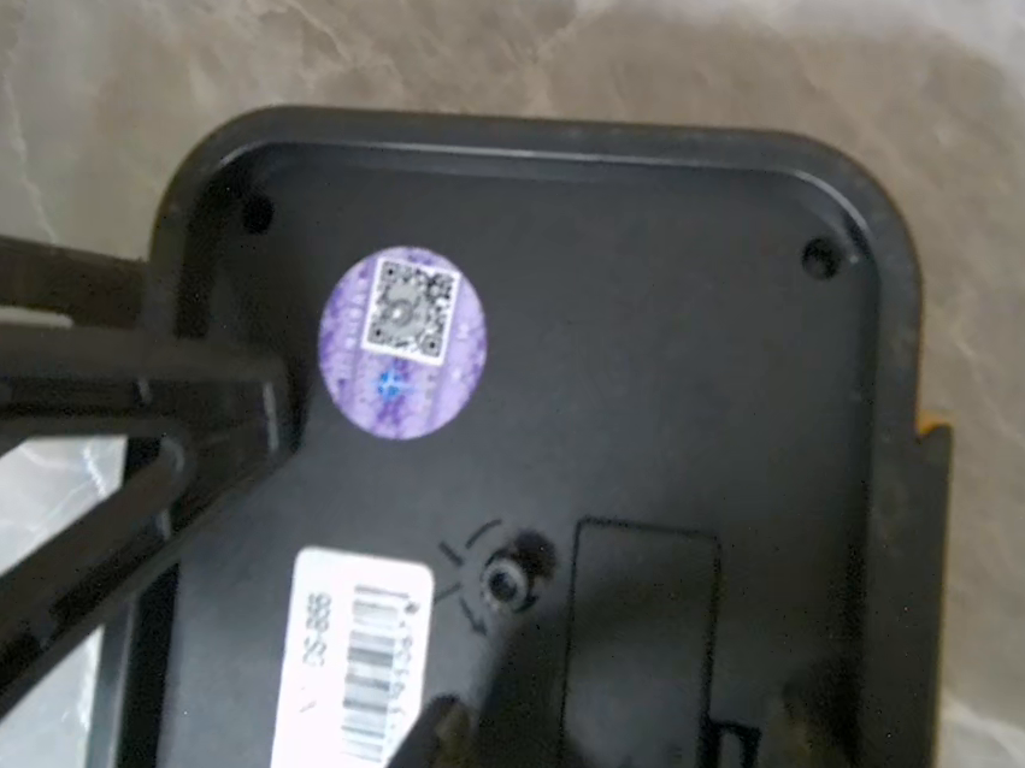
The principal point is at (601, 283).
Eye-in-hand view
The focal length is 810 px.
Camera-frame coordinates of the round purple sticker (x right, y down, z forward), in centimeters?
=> [-2.7, 0.6, 10.6]
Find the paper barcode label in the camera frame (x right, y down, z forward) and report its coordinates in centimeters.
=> [-3.2, 3.8, 10.5]
